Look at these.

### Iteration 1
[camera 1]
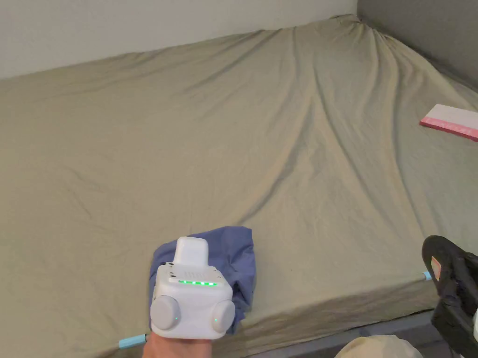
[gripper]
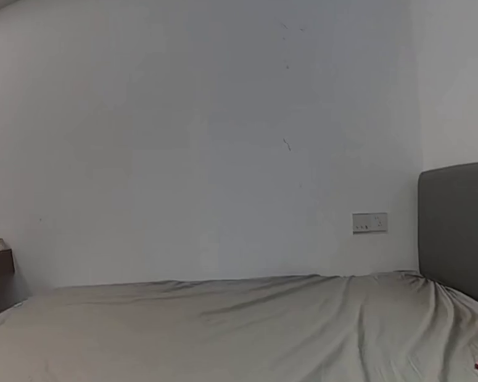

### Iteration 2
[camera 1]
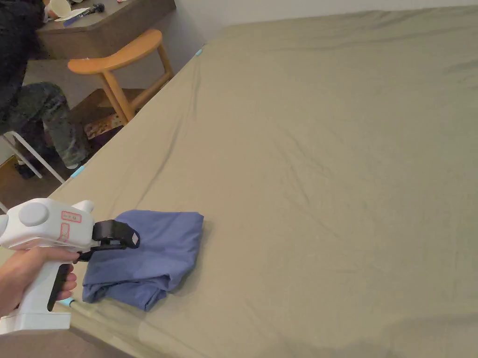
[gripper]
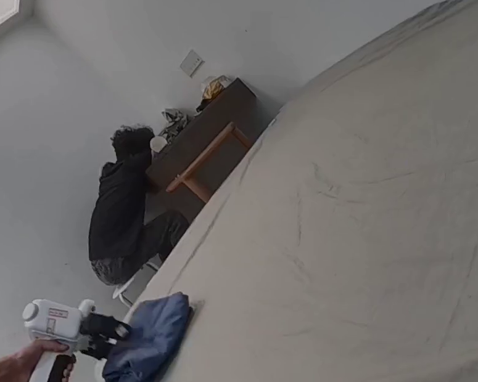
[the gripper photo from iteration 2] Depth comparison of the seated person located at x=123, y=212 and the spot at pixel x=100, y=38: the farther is the spot at pixel x=100, y=38.
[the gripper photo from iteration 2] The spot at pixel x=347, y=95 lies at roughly 0.92 meters from the camera.
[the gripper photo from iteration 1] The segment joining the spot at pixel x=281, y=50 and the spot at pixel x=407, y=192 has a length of 0.94 meters.
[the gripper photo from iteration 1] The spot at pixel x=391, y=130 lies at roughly 1.62 meters from the camera.
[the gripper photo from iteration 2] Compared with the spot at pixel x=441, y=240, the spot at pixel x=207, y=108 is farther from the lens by 1.43 meters.
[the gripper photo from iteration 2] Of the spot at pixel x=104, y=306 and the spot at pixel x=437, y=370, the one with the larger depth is the spot at pixel x=104, y=306.
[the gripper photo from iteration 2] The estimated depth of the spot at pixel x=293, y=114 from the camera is 1.26 meters.
